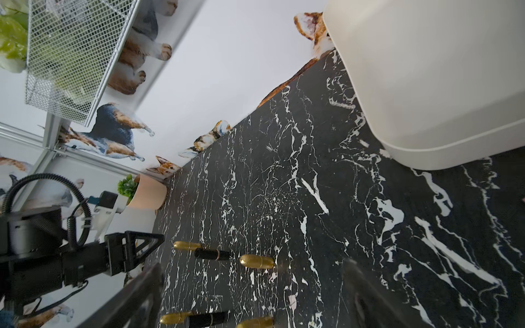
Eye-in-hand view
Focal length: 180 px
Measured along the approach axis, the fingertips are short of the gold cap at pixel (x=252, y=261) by 6in.
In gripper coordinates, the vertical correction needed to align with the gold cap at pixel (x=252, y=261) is 7in down.
